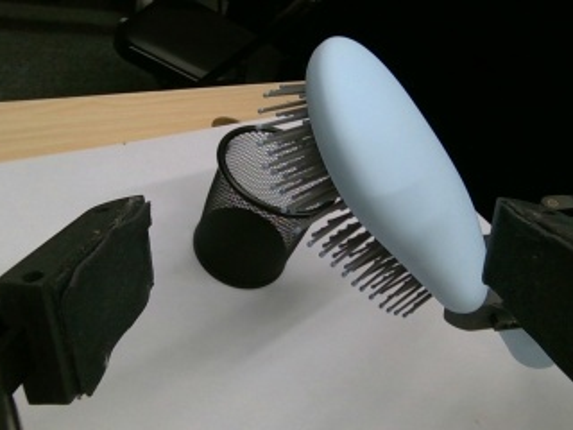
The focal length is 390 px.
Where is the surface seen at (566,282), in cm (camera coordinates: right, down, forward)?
(5.4, 1.3, 7.3)

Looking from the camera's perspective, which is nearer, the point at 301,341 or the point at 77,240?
the point at 77,240

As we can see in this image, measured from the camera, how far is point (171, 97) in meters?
0.482

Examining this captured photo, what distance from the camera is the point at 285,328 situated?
30.7cm

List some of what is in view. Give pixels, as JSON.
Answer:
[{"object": "bristles", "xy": [335, 223]}]

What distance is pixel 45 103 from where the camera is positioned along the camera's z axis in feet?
1.296

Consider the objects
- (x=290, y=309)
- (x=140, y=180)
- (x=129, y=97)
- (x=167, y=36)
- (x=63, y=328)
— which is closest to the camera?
(x=63, y=328)

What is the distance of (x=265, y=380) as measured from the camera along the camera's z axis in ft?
0.900

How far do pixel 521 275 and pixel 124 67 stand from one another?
1739 mm

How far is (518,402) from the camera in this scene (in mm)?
350

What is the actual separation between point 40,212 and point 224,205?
14.4 cm

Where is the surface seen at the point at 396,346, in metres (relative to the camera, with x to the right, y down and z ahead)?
(0.097, 0.115, 0.338)

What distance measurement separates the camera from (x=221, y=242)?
0.947ft

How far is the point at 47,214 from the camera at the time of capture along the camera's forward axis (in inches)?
11.53

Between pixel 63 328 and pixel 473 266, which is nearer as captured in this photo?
pixel 63 328

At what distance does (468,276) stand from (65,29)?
1886 mm

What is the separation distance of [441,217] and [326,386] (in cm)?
20.9

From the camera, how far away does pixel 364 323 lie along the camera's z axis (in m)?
0.341
